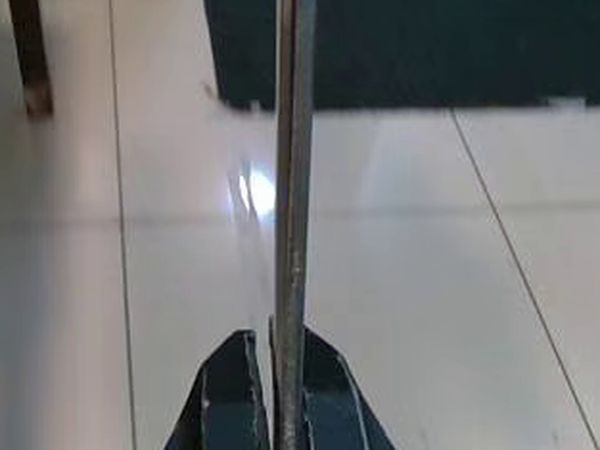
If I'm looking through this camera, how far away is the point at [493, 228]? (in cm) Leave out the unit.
113.7
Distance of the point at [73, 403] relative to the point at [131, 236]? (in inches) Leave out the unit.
9.8
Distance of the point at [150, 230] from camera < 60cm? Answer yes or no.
no
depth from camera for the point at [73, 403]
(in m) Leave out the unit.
0.855
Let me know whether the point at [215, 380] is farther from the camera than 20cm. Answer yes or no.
no
